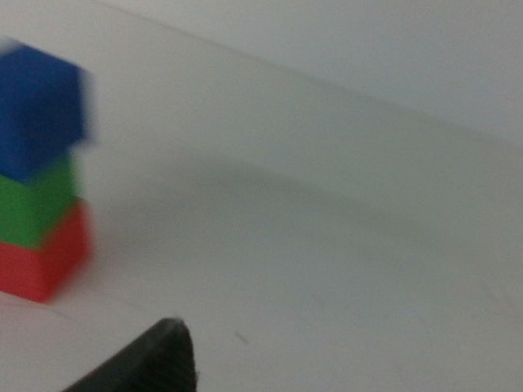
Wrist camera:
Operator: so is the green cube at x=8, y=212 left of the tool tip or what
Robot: yes
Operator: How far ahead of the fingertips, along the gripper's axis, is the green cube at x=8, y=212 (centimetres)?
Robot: 21.2 cm
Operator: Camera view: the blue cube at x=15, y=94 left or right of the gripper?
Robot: left
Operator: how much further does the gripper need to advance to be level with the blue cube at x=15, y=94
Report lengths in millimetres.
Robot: 201 mm
